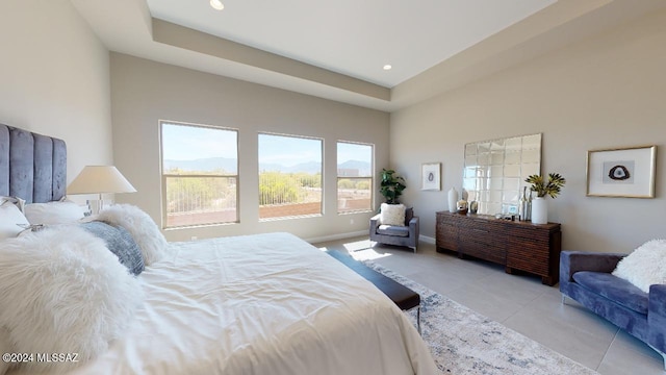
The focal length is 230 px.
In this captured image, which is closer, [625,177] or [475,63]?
[625,177]

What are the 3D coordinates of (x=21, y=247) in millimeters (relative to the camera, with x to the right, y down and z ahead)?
(-1126, 216, 836)

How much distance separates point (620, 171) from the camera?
266cm

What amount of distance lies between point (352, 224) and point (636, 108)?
4.30 meters

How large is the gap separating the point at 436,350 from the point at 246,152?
145 inches

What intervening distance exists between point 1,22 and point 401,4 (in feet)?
10.4

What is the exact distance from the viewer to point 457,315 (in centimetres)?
222

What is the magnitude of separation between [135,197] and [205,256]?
2.35m

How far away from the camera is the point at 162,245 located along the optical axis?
183 cm

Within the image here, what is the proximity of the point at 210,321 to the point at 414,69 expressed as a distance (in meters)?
4.45

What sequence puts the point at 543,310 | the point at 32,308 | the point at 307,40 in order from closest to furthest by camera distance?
1. the point at 32,308
2. the point at 543,310
3. the point at 307,40

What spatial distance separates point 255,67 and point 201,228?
8.58 feet

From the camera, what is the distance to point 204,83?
3.61 m

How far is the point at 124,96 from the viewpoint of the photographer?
3133 mm

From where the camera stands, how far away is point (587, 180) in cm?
291

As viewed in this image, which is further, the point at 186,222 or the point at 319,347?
the point at 186,222

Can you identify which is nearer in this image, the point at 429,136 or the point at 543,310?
the point at 543,310

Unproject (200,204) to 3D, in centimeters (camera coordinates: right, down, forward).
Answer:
(-216, 28, 376)

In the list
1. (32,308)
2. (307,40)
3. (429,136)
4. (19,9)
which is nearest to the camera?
(32,308)

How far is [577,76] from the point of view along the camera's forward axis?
294cm

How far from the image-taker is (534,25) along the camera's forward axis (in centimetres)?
270

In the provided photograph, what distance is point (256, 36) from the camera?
10.2ft

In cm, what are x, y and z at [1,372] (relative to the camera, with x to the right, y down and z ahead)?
(-97, 54, 68)
